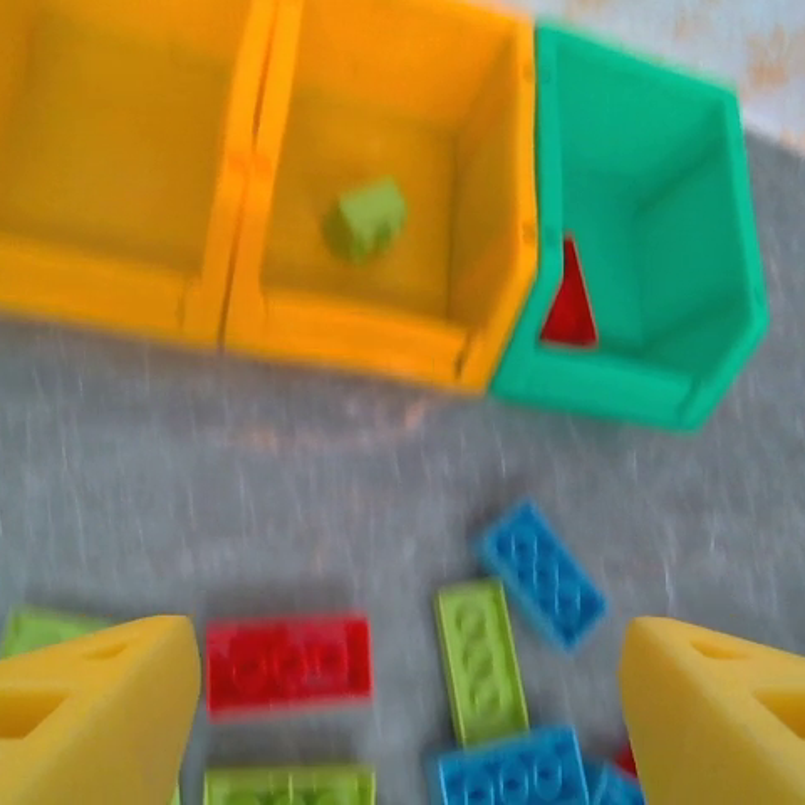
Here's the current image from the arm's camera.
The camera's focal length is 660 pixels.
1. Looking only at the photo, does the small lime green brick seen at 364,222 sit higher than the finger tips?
yes
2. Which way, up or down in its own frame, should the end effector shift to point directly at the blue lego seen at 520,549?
down
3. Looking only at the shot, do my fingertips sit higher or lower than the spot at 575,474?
lower
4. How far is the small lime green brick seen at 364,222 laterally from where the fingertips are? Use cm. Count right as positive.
-2.1
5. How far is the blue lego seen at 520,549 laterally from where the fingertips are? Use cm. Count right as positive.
5.2
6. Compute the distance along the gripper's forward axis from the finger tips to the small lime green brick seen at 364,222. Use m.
0.244
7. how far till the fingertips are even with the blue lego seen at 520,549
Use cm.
17.6
